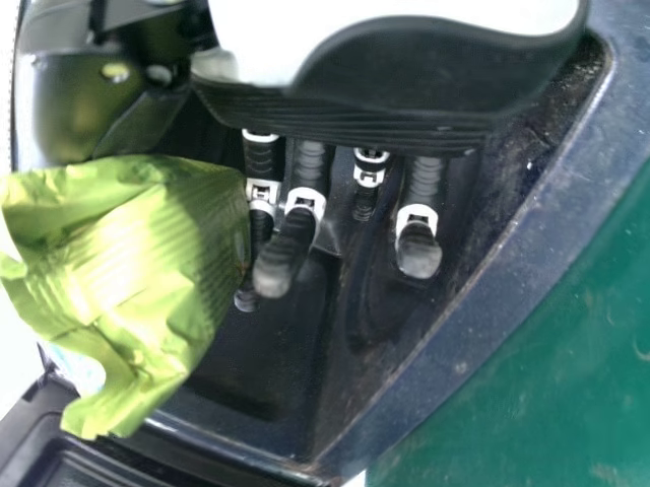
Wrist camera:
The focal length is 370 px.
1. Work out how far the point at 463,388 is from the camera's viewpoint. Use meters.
0.198
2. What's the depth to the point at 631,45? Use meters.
0.098
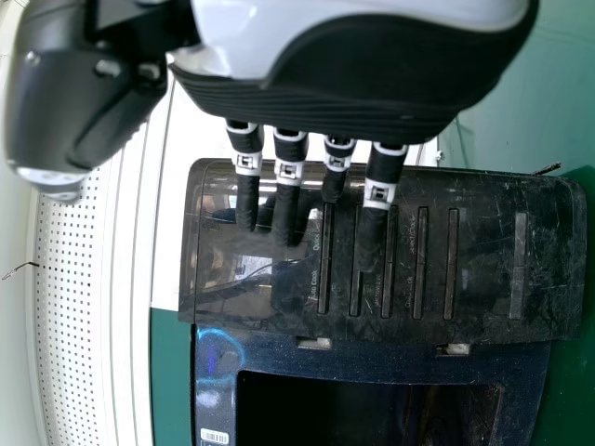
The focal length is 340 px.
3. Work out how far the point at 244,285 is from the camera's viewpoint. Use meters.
0.192
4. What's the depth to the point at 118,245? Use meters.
0.700
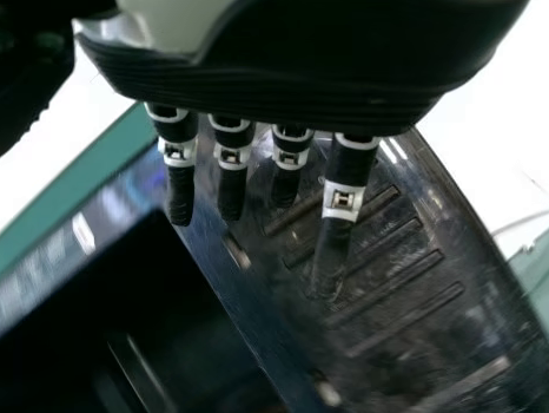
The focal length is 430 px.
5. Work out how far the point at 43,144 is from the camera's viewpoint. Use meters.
0.777
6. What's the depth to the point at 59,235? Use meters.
0.270
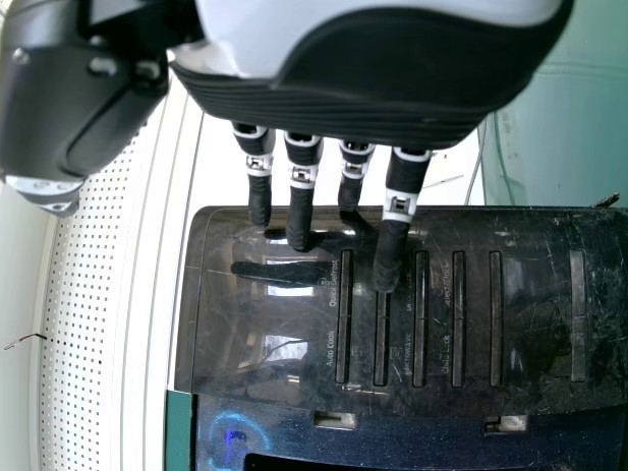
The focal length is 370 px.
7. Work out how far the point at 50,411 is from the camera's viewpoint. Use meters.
0.695
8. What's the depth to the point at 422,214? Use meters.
0.182
